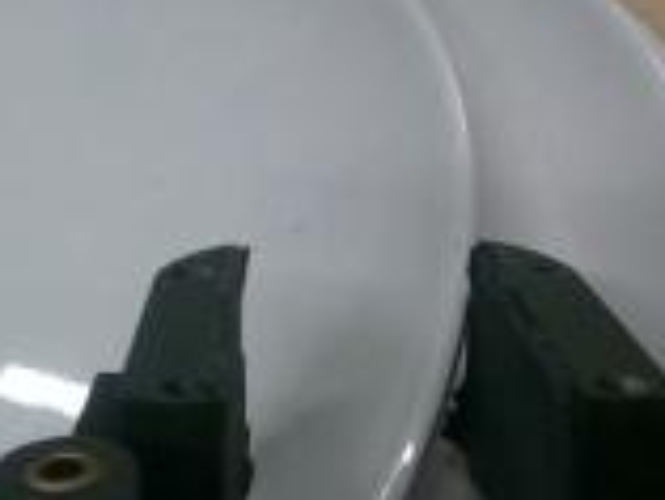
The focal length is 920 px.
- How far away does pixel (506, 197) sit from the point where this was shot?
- Depth: 113 millimeters.
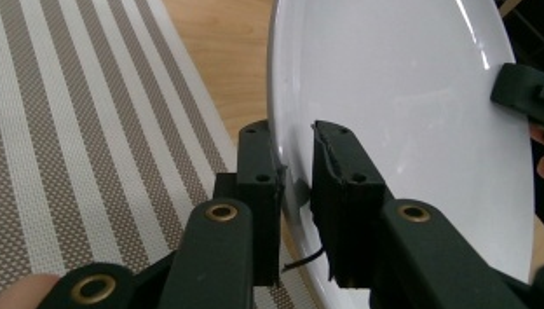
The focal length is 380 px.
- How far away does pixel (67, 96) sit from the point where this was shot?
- Depth: 191 millimeters.
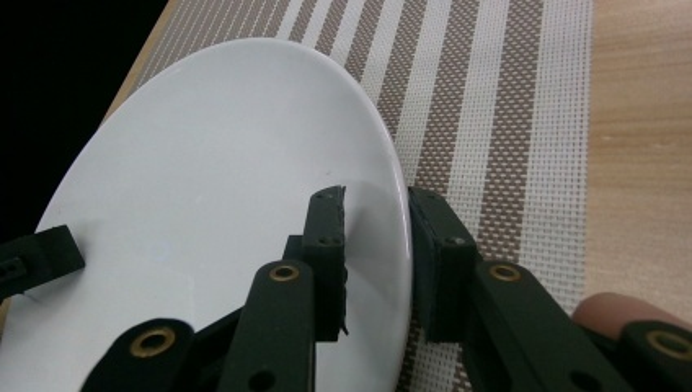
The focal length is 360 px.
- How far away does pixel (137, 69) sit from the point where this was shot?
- Depth: 289 millimeters.
